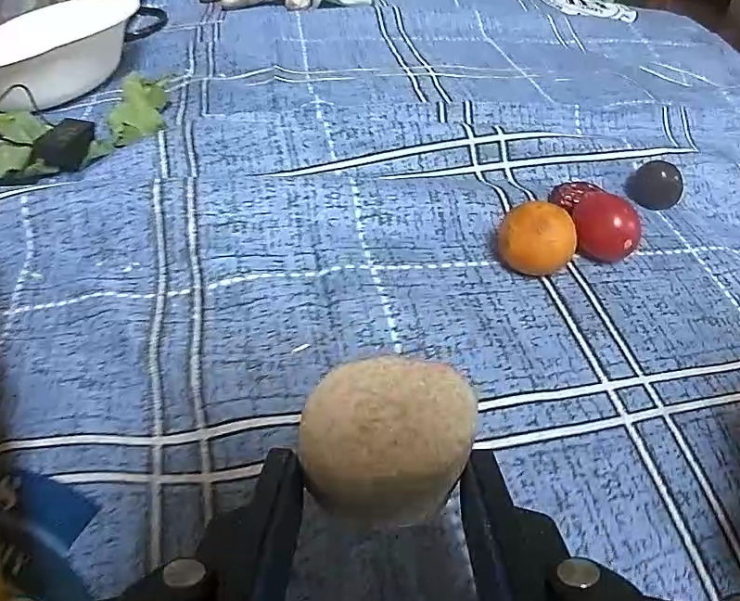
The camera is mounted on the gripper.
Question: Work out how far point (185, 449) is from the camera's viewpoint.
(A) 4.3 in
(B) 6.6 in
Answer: B

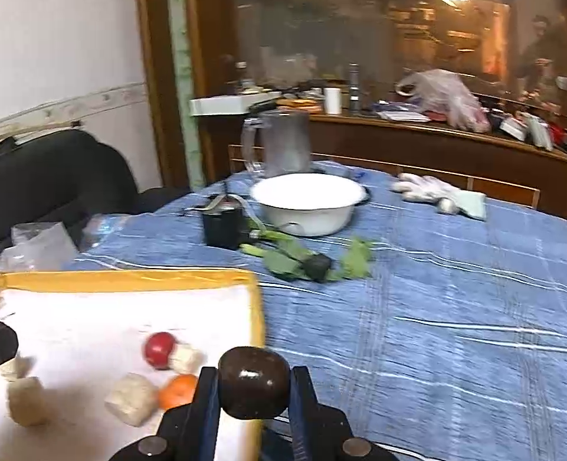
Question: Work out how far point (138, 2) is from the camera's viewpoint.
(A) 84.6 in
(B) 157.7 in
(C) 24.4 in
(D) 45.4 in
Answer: D

